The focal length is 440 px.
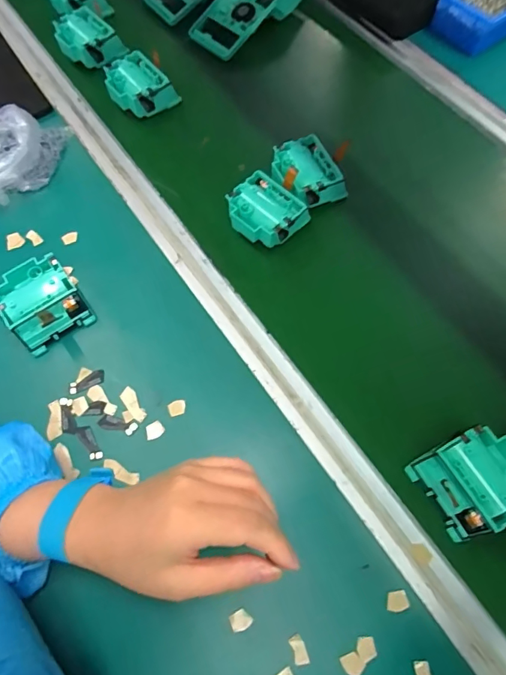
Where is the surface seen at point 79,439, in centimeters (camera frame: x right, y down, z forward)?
(-16.5, 9.6, 40.9)

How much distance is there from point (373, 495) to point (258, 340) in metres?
0.18

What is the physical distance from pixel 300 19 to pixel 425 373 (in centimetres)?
55.8

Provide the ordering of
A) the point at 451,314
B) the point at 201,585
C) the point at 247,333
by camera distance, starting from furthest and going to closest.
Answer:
the point at 451,314 > the point at 247,333 > the point at 201,585

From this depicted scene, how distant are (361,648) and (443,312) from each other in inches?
14.36

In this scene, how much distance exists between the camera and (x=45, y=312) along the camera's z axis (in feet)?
1.38

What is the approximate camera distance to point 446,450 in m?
0.40

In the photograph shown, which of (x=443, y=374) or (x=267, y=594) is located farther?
(x=443, y=374)

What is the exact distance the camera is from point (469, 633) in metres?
0.36

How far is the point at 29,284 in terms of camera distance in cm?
43.1

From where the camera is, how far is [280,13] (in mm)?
673

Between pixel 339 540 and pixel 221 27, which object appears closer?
pixel 339 540

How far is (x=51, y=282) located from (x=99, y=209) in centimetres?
13.1

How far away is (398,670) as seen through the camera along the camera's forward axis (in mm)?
356

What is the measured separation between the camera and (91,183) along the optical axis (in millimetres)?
535

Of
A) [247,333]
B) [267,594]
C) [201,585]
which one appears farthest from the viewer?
[247,333]

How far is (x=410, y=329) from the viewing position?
563 mm

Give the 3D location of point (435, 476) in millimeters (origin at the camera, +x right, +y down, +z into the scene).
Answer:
(157, 121, 400)

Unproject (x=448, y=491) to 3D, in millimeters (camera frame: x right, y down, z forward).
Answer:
(165, 132, 394)

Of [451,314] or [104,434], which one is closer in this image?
[104,434]

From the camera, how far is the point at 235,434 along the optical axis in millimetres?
422

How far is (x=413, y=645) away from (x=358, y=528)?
92 millimetres

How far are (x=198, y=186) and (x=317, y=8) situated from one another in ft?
1.25
